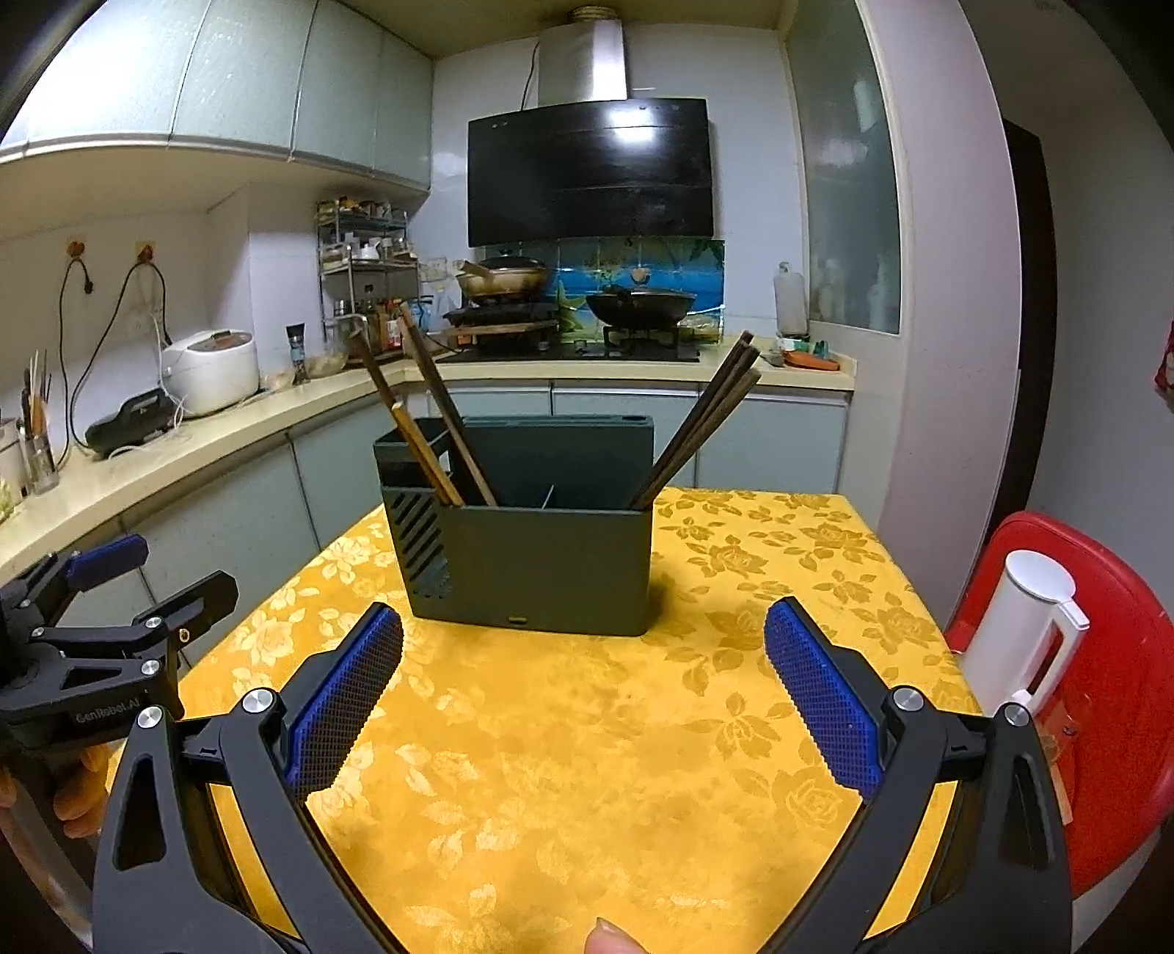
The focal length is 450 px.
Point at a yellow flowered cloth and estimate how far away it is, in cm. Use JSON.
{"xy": [527, 787], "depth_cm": 22.3}
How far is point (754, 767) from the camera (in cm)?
22.3
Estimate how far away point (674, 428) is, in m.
1.080
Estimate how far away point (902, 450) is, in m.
0.713
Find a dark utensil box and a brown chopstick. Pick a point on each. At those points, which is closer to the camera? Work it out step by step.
Dark utensil box: at (560, 558), depth ≈ 32.9 cm
Brown chopstick: at (715, 419), depth ≈ 25.7 cm
Depths: 25.7 < 32.9
Closer: brown chopstick
